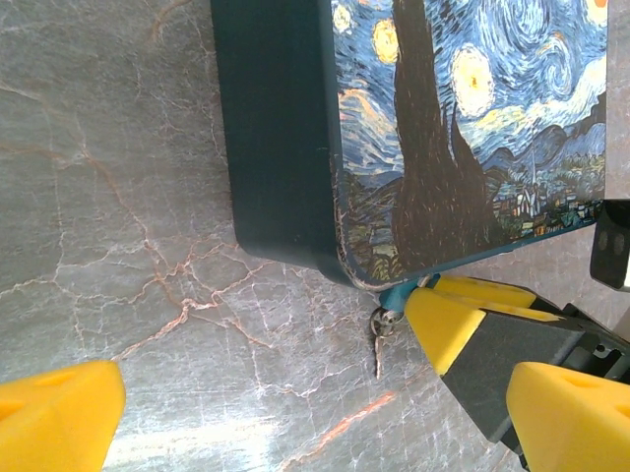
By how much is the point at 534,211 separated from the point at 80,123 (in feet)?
0.561

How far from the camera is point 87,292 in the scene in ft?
0.438

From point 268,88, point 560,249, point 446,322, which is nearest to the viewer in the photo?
point 268,88

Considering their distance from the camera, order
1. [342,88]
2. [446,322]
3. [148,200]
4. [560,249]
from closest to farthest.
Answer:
[342,88] → [148,200] → [446,322] → [560,249]

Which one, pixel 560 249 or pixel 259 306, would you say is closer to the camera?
pixel 259 306

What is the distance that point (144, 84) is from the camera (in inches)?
5.53

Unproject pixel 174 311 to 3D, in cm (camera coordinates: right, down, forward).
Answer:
(-5.3, 2.9, 15.1)

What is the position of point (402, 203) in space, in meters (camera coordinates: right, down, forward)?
(0.026, -0.010, 0.111)

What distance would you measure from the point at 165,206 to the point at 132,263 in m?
0.024

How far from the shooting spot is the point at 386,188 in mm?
107

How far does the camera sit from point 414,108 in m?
0.112

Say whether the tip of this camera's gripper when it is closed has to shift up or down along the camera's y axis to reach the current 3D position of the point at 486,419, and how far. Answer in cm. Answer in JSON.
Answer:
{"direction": "down", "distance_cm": 4.3}

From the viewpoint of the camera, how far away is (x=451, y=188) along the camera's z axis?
0.123 m

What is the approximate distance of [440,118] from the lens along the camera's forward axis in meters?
0.119

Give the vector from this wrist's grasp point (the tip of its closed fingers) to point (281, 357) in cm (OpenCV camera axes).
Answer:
(-1.5, 2.1, 8.6)

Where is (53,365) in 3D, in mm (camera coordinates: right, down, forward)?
(-86, 43, 129)

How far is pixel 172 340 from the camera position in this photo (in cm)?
15.1

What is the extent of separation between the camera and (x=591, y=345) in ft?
0.496

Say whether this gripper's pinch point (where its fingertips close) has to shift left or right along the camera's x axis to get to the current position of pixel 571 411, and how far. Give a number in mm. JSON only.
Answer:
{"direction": "right", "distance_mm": 48}

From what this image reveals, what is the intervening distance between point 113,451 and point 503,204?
6.67 inches

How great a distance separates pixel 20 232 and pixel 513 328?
182mm

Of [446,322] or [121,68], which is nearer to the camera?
[121,68]

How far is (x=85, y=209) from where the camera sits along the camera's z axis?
0.132m

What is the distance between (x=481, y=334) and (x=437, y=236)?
0.066 m

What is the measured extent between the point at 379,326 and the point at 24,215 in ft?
0.553

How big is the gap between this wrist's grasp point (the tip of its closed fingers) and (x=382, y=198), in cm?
5.1

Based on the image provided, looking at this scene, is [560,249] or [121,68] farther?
[560,249]
